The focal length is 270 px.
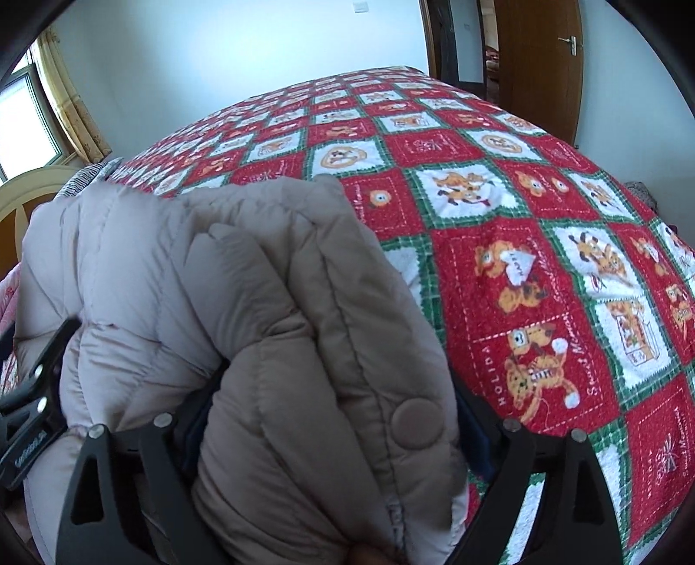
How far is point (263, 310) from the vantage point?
0.086 meters

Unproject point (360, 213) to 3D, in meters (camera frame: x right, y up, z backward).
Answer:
(0.015, 0.063, -0.195)

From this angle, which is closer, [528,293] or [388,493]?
[388,493]

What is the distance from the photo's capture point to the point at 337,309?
8.6 cm

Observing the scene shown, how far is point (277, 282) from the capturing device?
9.1cm

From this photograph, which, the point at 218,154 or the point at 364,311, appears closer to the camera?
the point at 364,311

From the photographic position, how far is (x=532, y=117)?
134.0cm

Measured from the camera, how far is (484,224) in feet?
0.533

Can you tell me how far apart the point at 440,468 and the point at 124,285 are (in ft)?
0.480

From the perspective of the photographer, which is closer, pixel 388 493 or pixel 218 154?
pixel 388 493

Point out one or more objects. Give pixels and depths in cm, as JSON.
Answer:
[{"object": "jacket", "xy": [260, 283], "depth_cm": 8.9}, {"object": "round snap button", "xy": [414, 424], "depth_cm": 6.7}, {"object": "bedspread", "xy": [521, 217], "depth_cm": 16.0}]

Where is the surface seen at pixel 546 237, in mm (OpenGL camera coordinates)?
(148, 42, -145)

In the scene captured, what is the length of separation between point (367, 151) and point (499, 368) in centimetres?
24.8

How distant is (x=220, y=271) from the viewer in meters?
0.089

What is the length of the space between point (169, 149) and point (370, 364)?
2.912ft

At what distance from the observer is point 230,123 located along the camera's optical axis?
1.778 feet

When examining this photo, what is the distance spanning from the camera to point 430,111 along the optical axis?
0.319m

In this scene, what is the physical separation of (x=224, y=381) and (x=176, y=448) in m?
0.029
